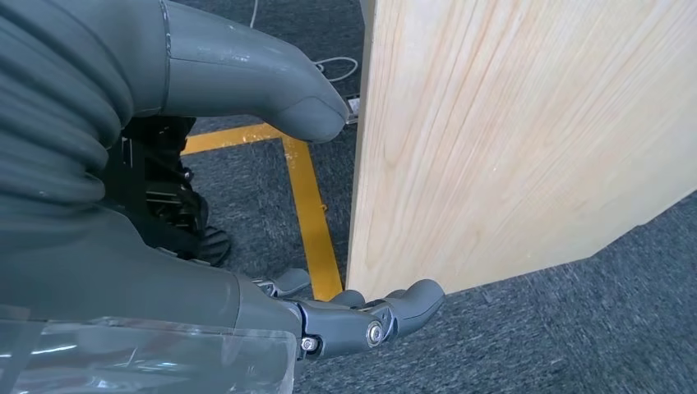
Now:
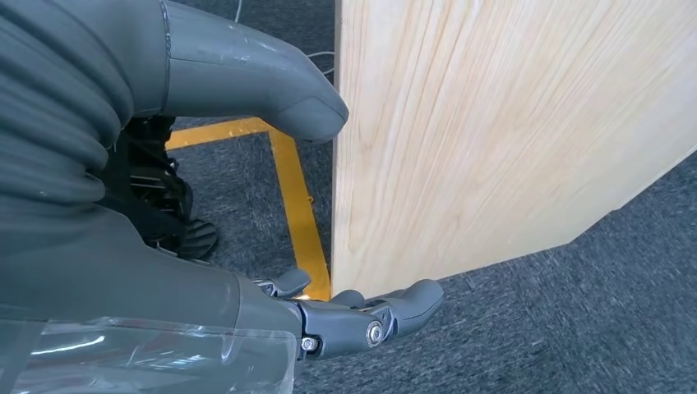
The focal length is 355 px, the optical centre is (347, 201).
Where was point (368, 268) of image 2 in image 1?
[384, 282]
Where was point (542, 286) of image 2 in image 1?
[561, 301]
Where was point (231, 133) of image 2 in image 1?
[244, 139]
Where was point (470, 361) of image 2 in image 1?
[486, 379]
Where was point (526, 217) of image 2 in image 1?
[548, 232]
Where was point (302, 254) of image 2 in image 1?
[314, 264]
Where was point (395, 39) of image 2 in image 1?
[428, 58]
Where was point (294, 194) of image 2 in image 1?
[307, 202]
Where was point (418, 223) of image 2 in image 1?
[438, 239]
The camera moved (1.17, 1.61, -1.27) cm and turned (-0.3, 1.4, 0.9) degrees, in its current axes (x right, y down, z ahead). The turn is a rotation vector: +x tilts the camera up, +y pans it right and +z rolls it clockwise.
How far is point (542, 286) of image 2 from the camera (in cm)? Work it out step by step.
Same point in image 1: (561, 301)
Lens distortion: small
With the camera's turn undone = (561, 301) rotated by (0.3, -1.4, -0.9) degrees = (551, 294)
Disparity in x = 551 - 542 = 9 px, too small to triangulate
Depth by eye ~ 76.5 cm
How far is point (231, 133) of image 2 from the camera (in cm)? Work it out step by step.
Same point in image 1: (244, 139)
Lens distortion: small
With the camera's turn undone = (244, 139) rotated by (0.3, -1.4, -0.9) degrees = (233, 138)
Disparity in y = 138 - 133 = 5 px, too small to triangulate
Depth by eye ~ 96.5 cm
